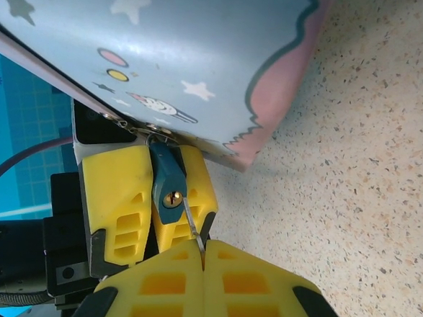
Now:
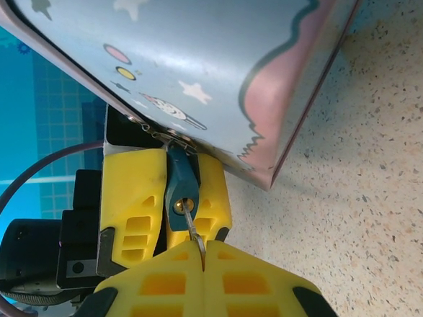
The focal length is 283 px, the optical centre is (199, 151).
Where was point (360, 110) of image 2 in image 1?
[311, 83]
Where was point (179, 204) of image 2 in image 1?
moved
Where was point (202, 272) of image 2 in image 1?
on the gripper
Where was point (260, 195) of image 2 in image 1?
[240, 188]
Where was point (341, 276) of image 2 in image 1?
[320, 242]
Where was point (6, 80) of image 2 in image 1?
out of view
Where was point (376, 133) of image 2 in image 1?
[327, 100]
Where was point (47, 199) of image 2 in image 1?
hidden
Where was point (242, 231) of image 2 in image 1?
[229, 229]
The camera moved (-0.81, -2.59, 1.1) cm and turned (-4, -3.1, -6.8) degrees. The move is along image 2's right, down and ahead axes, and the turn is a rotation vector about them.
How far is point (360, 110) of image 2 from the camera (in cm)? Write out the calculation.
Same point in image 1: (311, 83)
Lens distortion: small
Corrected for the turn = (311, 83) rotated by (4, 3.1, 6.8) degrees = (340, 75)
Disparity in y = 75 - 110 = -35 px
Pixels from centre = 75 - 151 = -76 px
Depth = (focal length * move down - pixels from centre * move ahead) / disparity = (283 * (-2.59) - (-76) * 1.1) / (-35) = (-732.97 - (-83.6)) / (-35) = -649.37 / (-35) = 18.6 cm
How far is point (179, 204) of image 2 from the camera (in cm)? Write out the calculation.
Same point in image 1: it moved, so can't triangulate
Depth by eye ~ 10.9 cm
